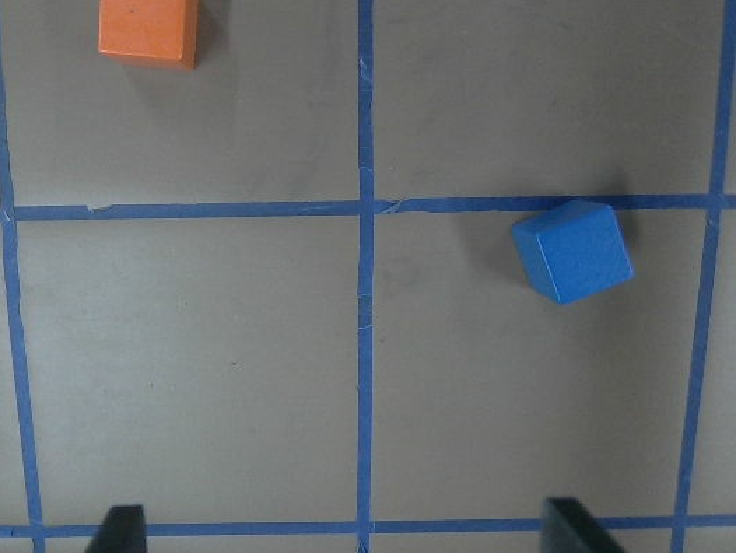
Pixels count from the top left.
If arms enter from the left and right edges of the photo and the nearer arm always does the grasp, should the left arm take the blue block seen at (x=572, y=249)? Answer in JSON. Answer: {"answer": "no"}
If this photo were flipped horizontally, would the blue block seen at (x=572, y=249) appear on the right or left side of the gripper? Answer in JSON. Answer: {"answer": "left"}
